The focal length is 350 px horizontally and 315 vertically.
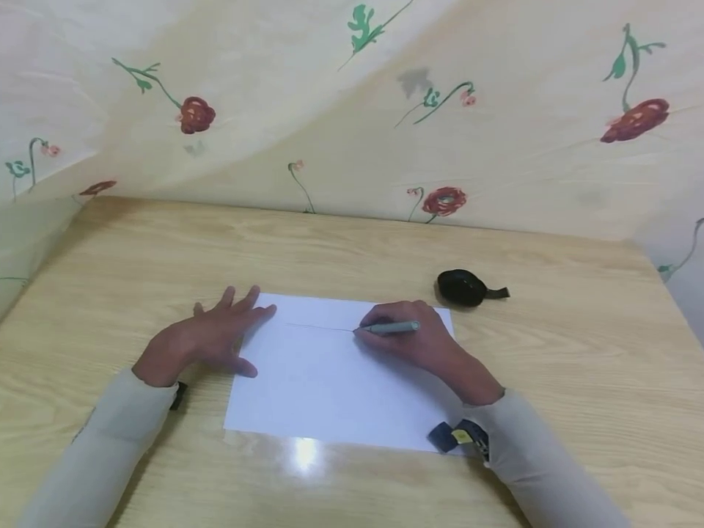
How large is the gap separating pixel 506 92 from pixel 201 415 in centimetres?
60.0

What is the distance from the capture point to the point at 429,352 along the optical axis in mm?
410

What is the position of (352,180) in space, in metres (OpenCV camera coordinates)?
(0.000, -0.160, 0.610)

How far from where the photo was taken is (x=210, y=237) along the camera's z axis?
0.586 meters

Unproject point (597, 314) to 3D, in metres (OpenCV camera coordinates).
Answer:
(0.360, 0.084, 0.583)

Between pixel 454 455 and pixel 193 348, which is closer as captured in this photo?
pixel 193 348

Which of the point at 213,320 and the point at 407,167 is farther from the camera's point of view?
the point at 407,167

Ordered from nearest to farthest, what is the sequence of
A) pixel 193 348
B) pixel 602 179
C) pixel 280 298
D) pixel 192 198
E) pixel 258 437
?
pixel 193 348 → pixel 258 437 → pixel 280 298 → pixel 602 179 → pixel 192 198

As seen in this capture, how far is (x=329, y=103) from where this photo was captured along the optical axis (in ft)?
1.611

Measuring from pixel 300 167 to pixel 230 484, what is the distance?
20.14 inches

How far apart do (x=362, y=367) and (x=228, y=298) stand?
226mm

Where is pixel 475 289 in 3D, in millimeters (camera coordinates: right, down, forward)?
(183, 42, 561)

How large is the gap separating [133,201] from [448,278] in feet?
1.960

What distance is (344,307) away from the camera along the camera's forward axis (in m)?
0.526

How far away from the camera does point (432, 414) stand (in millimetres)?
451

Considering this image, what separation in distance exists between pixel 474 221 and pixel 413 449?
0.429m

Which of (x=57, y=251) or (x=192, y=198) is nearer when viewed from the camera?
(x=57, y=251)

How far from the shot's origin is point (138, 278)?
0.518m

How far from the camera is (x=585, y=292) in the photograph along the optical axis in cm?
60.6

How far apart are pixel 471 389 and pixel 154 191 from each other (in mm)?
630

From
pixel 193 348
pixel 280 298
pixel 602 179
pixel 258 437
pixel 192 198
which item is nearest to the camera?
pixel 193 348

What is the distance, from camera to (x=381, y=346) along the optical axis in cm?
45.8

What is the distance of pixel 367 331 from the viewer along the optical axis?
1.535 ft
